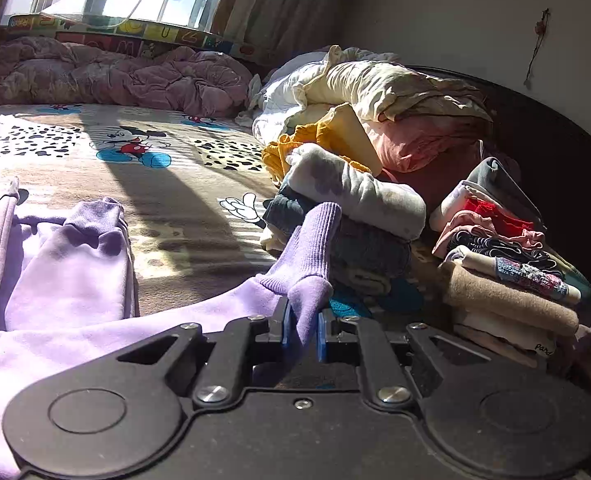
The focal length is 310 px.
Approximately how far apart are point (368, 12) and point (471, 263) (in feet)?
5.658

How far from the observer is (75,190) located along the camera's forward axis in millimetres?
401

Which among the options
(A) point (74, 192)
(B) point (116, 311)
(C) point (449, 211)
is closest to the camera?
(B) point (116, 311)

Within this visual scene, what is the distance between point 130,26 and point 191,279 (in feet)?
5.045

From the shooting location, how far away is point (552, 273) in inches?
14.68

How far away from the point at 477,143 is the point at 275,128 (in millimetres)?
639

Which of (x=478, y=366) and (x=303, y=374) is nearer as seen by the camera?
(x=478, y=366)

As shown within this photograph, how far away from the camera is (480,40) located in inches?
36.16

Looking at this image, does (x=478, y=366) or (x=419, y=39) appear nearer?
(x=478, y=366)

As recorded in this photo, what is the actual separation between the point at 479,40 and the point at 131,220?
1.404m

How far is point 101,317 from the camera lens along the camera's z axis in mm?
214

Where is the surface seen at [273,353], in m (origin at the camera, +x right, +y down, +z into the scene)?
(-0.008, 0.040, 0.102)

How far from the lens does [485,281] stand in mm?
364

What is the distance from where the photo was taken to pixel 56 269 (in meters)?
0.237

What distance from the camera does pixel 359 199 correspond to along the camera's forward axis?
0.401 m

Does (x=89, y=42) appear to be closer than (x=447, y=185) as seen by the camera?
No

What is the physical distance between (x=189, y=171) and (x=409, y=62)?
4.041ft

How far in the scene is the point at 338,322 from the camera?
0.116 metres

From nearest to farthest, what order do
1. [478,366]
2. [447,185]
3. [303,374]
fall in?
[478,366], [303,374], [447,185]

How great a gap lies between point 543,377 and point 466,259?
1.238 feet

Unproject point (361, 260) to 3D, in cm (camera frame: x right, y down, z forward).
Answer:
(9.2, 2.9, 41.9)

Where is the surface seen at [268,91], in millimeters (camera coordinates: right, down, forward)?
(-110, -587, 1119)

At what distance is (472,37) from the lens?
0.946m
